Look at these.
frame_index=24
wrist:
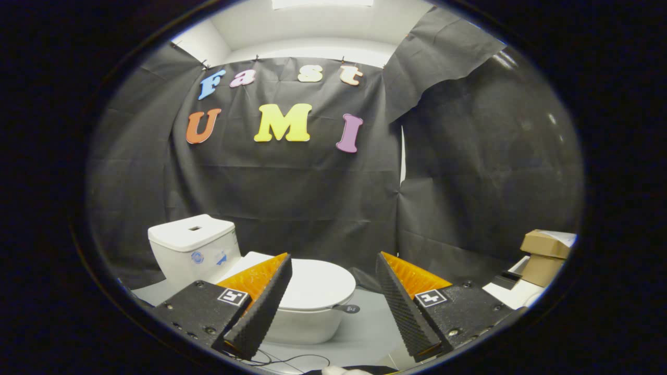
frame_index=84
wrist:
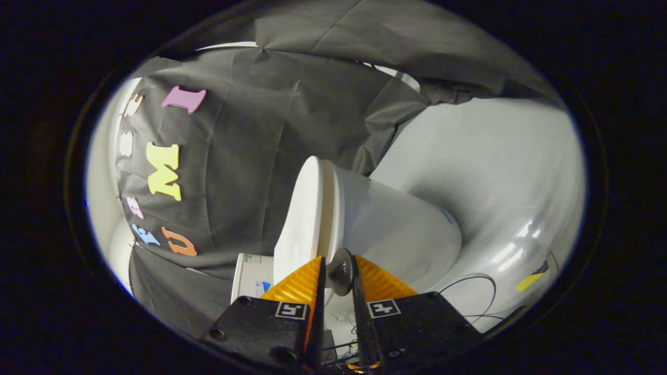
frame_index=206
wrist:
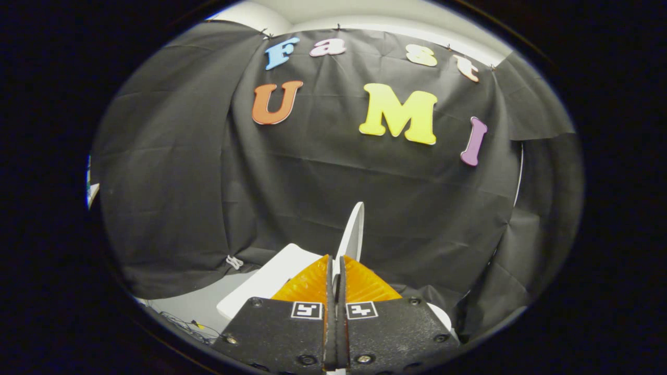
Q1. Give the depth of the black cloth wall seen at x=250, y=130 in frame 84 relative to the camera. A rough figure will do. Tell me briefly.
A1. The black cloth wall seen at x=250, y=130 in frame 84 sits about 71 cm away.

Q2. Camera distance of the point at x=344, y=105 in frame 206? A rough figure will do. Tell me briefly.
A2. Depth: 78 cm.

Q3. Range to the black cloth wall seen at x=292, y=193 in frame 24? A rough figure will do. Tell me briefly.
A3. That's 108 cm.

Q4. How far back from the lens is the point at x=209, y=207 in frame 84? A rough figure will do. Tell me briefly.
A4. It's about 81 cm away.

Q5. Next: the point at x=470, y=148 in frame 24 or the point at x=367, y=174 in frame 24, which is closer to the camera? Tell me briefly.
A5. It's the point at x=470, y=148 in frame 24.

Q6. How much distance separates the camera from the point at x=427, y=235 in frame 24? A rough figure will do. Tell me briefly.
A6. That's 74 cm.

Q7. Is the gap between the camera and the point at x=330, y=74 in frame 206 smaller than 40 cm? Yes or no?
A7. No.

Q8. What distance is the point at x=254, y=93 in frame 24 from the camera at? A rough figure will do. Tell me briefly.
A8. Approximately 96 cm.

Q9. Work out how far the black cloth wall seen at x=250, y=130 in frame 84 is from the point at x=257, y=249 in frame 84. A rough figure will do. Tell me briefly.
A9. About 95 cm.

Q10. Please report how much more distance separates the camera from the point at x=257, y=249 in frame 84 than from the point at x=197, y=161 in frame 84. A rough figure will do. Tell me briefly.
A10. 41 cm more distance.

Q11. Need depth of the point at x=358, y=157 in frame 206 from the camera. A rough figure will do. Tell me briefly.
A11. 83 cm or so.

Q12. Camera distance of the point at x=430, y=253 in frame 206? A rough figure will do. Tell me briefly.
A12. About 85 cm from the camera.

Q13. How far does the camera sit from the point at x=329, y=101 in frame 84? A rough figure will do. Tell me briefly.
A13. Approximately 69 cm.

